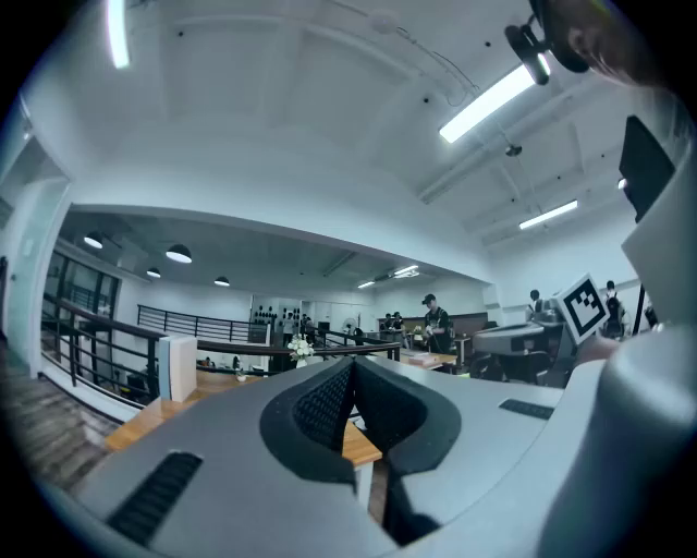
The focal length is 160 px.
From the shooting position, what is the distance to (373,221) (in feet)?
6.828

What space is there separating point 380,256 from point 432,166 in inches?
72.19

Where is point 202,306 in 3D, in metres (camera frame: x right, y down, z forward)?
(-5.498, 1.101, 4.870)

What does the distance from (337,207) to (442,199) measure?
7.436ft

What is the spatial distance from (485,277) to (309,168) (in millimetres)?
4252

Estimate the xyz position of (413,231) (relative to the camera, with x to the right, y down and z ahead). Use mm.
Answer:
(980, -708, 2411)

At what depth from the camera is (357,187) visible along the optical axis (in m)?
2.119

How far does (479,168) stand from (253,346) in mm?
3636

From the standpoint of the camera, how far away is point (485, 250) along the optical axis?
144.48 inches

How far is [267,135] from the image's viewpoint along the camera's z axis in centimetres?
164.9

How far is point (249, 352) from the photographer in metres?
1.209

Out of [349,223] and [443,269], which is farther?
[443,269]

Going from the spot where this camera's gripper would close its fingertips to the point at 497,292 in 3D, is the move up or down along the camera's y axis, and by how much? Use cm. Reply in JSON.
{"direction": "down", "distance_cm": 34.1}

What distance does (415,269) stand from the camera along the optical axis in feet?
16.349

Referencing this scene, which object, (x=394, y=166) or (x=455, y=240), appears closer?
(x=394, y=166)

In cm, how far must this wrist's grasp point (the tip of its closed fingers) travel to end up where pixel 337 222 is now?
185.2

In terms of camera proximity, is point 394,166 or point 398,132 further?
point 394,166

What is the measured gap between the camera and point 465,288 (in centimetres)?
433.0

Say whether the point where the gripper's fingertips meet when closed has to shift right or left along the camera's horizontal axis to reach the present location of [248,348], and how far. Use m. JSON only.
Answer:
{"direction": "left", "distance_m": 0.874}

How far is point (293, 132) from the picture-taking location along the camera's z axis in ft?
5.953

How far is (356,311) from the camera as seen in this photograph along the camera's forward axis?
605.9 centimetres

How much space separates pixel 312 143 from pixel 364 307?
525.2 cm

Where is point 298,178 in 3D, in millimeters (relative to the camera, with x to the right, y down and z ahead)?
(-607, -1181, 1745)

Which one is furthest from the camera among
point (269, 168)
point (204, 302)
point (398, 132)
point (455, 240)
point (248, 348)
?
point (204, 302)

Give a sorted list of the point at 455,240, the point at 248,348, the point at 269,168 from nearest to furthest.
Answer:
the point at 248,348 → the point at 269,168 → the point at 455,240

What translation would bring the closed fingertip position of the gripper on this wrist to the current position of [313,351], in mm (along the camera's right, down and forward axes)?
(-273, 481, 1001)

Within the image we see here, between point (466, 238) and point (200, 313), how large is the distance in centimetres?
862.6
